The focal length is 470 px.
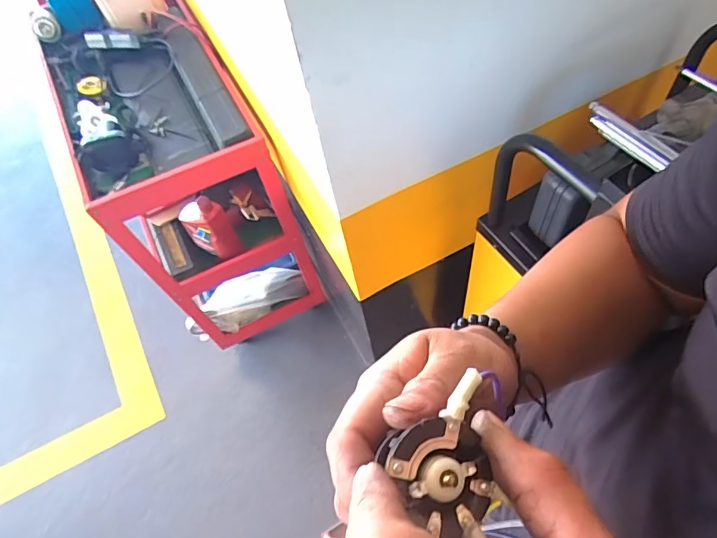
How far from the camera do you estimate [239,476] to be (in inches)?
51.93

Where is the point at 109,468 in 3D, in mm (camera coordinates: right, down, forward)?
(-697, 568, 1352)

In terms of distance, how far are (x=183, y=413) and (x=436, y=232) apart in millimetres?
1043

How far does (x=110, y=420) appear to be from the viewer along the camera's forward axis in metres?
1.442

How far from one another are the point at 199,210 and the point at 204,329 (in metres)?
0.403

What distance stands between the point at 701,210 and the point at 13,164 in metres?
2.456

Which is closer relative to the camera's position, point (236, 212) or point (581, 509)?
point (581, 509)

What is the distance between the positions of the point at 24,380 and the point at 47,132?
1.007m

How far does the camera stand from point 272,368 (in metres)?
1.524

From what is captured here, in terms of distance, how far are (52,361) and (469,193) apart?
1.491 metres

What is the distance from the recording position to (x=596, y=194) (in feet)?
1.659

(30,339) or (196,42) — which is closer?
(196,42)

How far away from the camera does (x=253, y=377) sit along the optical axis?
1.507 m

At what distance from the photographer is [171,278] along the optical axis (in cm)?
112.0

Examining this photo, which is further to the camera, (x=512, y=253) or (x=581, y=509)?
(x=512, y=253)

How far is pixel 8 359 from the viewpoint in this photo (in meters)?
1.548

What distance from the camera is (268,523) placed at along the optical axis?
1.255 m

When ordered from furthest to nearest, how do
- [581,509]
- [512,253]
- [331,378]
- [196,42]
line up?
[331,378] > [196,42] > [512,253] > [581,509]

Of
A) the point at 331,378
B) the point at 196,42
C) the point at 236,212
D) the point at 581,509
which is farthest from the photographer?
the point at 331,378

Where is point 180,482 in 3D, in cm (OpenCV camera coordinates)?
(-49.5, 60.1, 131.9)

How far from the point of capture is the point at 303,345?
1.556 m

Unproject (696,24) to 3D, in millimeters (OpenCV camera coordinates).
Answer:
(548, -394, 748)

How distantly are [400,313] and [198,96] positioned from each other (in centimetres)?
61.4
